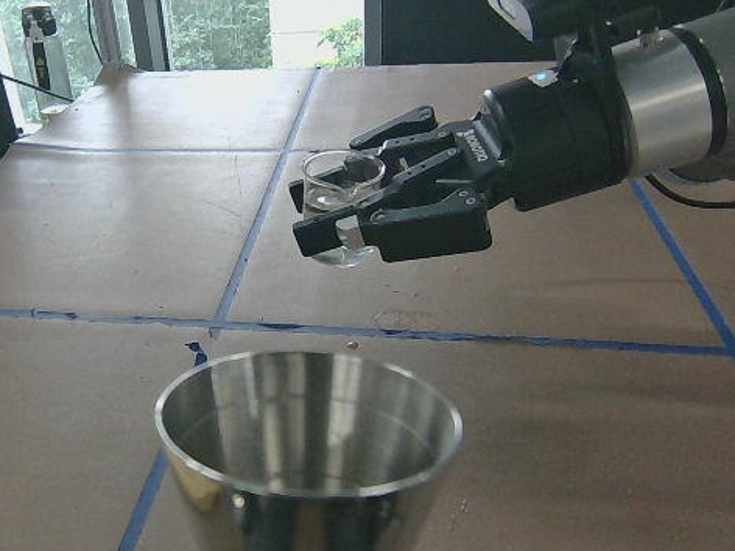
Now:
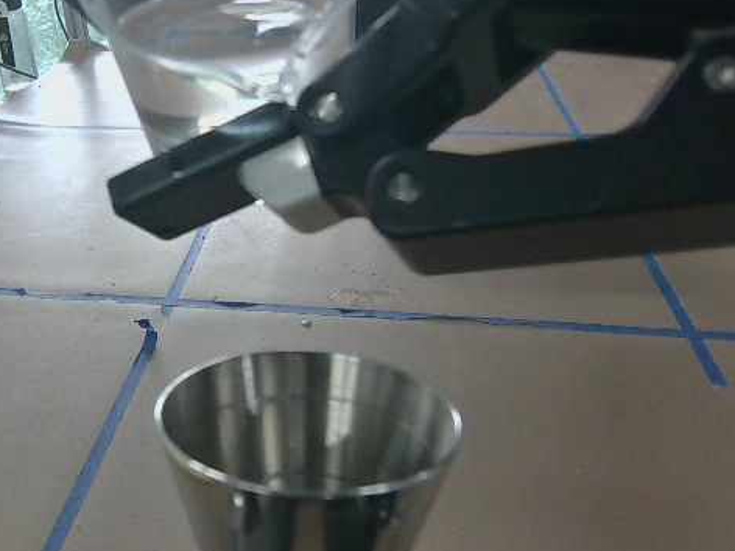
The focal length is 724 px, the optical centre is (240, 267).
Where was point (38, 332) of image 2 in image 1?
[91, 355]
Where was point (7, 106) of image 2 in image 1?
[46, 130]
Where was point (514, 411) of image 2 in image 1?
[563, 431]
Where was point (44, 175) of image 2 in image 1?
[86, 198]
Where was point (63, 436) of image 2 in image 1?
[121, 458]
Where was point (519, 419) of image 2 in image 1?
[568, 439]
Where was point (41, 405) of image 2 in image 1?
[98, 427]
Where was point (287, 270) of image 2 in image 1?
[330, 291]
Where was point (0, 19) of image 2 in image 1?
[36, 44]
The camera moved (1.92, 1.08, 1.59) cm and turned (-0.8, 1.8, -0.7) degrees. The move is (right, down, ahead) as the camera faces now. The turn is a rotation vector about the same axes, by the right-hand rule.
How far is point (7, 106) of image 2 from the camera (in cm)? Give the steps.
In image 1: (46, 130)
Lens distortion: small
With the camera's turn undone = (46, 130) rotated by (0.8, -1.8, 0.7) degrees = (23, 116)
Shift in x = 23 − 7 = 16 px
Pixels from centre = 23 − 240 = -217 px
Depth = (focal length × move right − pixels from centre × move ahead) / shift = (724 × 1.92 − (-217) × 1.59) / 16 = (1390.08 − (-345.03)) / 16 = 1735.11 / 16 = 108.4 cm
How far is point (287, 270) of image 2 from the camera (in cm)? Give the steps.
In image 1: (330, 291)
Lens distortion: small
With the camera's turn undone = (330, 291) rotated by (0.8, -1.8, 0.7) degrees = (307, 282)
Shift in x = 307 − 287 = 20 px
Pixels from centre = 307 − 240 = 67 px
Depth = (focal length × move right − pixels from centre × move ahead) / shift = (724 × 1.92 − 67 × 1.59) / 20 = (1390.08 − 106.53) / 20 = 1283.55 / 20 = 64.2 cm
